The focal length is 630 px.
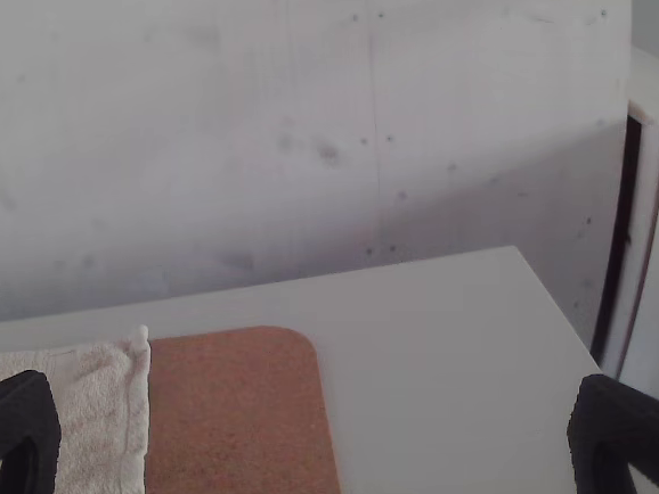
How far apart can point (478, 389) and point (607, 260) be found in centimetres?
86.9

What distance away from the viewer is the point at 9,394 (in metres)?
0.081

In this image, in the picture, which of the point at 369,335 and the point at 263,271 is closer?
the point at 369,335

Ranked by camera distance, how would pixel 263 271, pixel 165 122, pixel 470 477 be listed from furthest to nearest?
pixel 263 271, pixel 165 122, pixel 470 477

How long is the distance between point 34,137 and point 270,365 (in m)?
0.582

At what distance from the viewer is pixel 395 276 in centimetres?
54.1

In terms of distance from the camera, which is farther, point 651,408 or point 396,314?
point 396,314

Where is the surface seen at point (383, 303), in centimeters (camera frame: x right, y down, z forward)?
(4.4, 4.6, 50.8)

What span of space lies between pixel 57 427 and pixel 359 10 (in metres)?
0.792

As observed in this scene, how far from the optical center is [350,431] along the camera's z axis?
388mm

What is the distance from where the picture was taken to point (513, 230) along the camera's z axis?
1.059 meters

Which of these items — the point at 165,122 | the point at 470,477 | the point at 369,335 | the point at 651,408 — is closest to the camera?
the point at 651,408

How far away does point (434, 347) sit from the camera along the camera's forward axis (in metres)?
0.455

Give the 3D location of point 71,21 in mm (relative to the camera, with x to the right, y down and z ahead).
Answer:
(-345, -305, 724)

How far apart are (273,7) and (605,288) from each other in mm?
876

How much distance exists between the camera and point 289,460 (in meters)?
0.361

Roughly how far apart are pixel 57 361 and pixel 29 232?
0.526 m

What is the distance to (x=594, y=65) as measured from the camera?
0.901 m

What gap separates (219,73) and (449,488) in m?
0.646

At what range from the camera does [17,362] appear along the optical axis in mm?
441

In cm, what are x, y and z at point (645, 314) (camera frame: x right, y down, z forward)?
(64.5, 13.6, 112.3)

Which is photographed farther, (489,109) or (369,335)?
(489,109)

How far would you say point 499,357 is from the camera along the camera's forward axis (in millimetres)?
437
